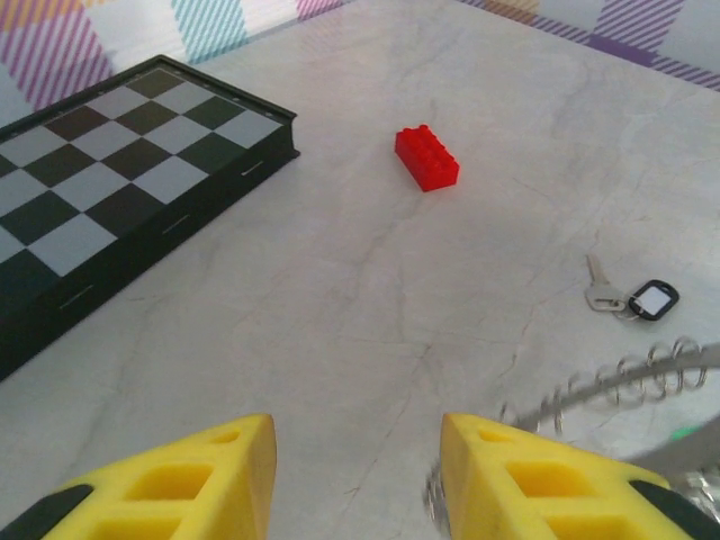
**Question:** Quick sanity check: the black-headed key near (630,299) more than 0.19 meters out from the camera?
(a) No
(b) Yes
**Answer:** (b)

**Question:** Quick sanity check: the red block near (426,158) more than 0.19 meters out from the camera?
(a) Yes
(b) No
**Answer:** (a)

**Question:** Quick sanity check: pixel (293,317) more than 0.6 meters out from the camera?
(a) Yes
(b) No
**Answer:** (b)

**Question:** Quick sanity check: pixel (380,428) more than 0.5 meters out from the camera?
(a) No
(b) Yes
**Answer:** (a)

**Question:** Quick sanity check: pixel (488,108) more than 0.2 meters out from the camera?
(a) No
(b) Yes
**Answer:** (b)

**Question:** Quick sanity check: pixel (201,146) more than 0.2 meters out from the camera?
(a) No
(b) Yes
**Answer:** (b)

